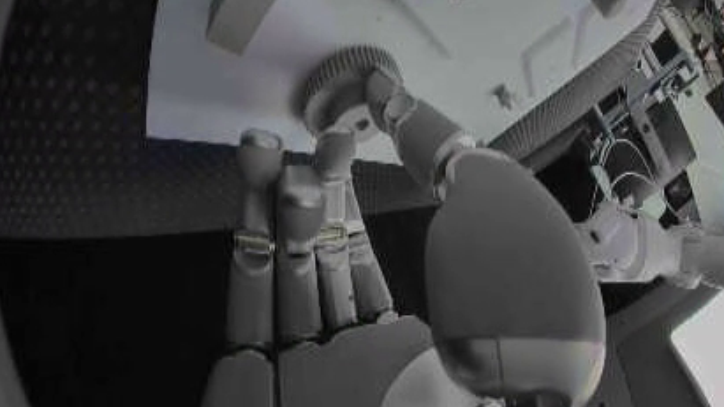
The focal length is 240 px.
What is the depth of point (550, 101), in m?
0.34
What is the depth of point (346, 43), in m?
0.10
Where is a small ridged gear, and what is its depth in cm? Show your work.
Pixel: (333, 90)
Opposite edges: (302, 106), (392, 58)
Size in pixels = √((392 − 302)² + (106 − 58)²) = 102 px
True size ≈ 5.1 cm
Distance from the camera = focal length × true size / size in pixels = 240 × 5.1 / 102 = 12.0 cm
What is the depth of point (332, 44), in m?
0.10
